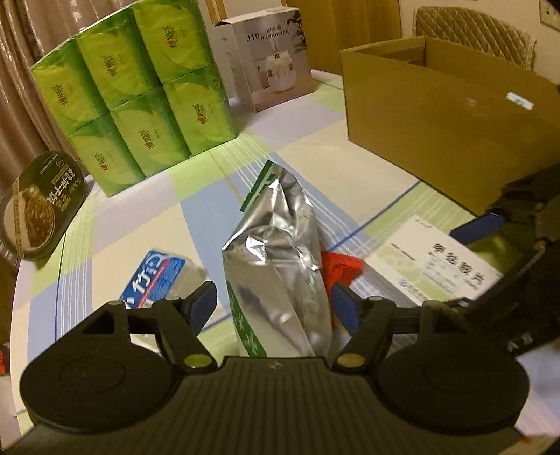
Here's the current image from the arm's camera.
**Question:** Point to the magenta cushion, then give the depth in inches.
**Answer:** Not in this picture

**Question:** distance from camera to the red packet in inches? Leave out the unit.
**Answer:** 7.8

